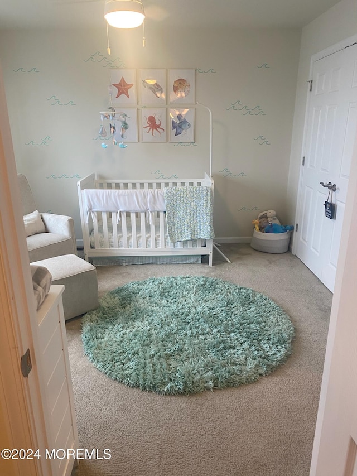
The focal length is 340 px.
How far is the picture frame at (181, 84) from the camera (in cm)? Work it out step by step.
Opposite edges: (181, 68), (181, 104)
True size ≈ 38.7 cm
Apparent size = 104 - 68 = 36 px
Depth = focal length · true size / apparent size = 340 · 38.7 / 36 = 365.5 cm
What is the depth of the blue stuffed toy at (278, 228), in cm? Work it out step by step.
Opposite edges: (264, 228), (293, 228)
True size ≈ 32.1 cm
Apparent size = 293 - 264 = 29 px
Depth = focal length · true size / apparent size = 340 · 32.1 / 29 = 376.3 cm
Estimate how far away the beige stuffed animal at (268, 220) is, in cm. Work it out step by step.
Opposite edges: (258, 229), (279, 220)
True size ≈ 25.7 cm
Apparent size = √((279 - 258)² + (229 - 220)²) = 23 px
Depth = focal length · true size / apparent size = 340 · 25.7 / 23 = 379.9 cm
